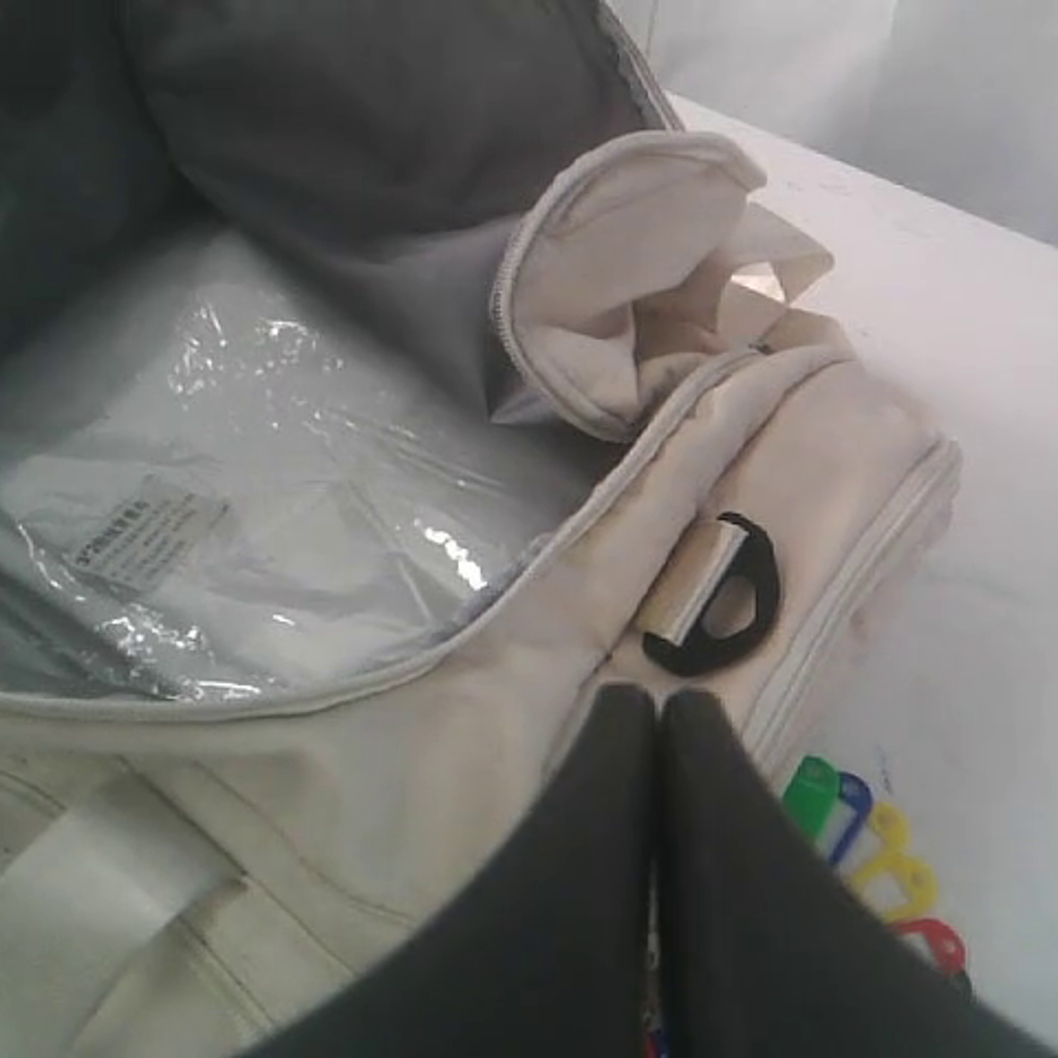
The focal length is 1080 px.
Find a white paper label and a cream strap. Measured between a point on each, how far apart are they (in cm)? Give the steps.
White paper label: at (164, 519), depth ~ 37.2 cm
Cream strap: at (120, 865), depth ~ 25.2 cm
Difference across the image ~ 8.8 cm
Depth difference = 37.2 - 25.2 = 12.0 cm
Total distance = sqrt(difference across the image**2 + depth difference**2) = sqrt(8.8**2 + 12.0**2) = 14.9 cm
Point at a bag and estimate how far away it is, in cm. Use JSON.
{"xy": [433, 428], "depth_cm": 41.6}
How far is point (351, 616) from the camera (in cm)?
36.5
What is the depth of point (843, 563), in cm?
31.1
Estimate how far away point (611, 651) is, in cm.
30.1
